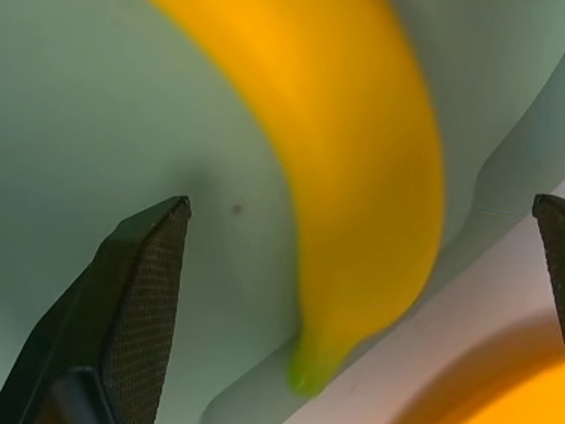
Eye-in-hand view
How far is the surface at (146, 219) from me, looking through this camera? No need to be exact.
5 in.
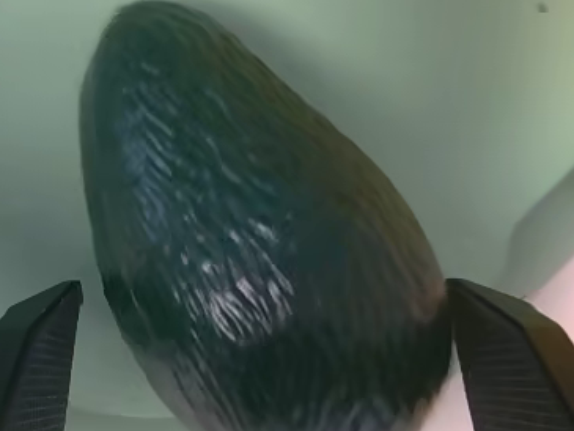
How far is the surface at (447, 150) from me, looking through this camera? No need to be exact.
6 in.
